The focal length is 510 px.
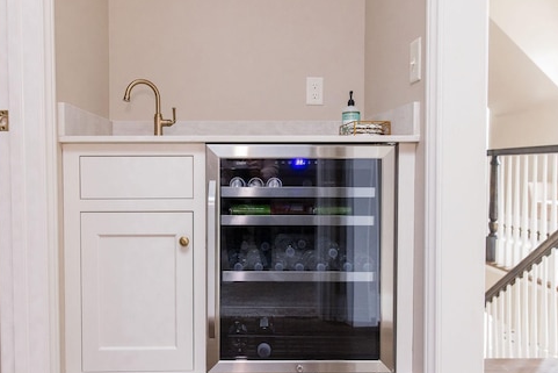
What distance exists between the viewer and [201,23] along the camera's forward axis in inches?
90.3

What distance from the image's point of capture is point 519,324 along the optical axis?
335 centimetres

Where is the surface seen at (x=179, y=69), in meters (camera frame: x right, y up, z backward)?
(-0.45, 0.53, -2.28)

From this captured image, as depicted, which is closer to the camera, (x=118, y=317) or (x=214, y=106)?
(x=118, y=317)

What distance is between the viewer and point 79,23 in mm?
1815

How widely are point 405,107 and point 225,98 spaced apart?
0.88m

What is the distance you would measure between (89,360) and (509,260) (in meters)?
3.83

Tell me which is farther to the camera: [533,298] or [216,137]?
[533,298]

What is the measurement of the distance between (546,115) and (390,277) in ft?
18.7

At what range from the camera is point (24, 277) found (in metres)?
1.42

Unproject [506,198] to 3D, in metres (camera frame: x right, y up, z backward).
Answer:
(1.87, -0.10, -4.33)

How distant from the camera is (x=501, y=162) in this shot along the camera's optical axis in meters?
4.34

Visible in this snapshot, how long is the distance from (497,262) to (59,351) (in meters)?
4.06

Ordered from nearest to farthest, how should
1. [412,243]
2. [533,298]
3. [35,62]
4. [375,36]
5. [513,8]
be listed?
[35,62], [412,243], [375,36], [533,298], [513,8]

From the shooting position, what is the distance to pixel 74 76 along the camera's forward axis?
5.76 ft

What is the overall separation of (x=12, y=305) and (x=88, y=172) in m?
0.47

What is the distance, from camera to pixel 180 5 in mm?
2282

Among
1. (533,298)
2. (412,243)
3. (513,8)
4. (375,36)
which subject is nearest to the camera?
(412,243)

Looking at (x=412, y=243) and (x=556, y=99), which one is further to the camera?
(x=556, y=99)

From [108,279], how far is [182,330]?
0.30 m

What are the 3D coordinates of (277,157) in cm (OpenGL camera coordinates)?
(0, 10, -169)

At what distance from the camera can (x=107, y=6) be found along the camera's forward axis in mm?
2235

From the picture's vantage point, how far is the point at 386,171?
170 cm
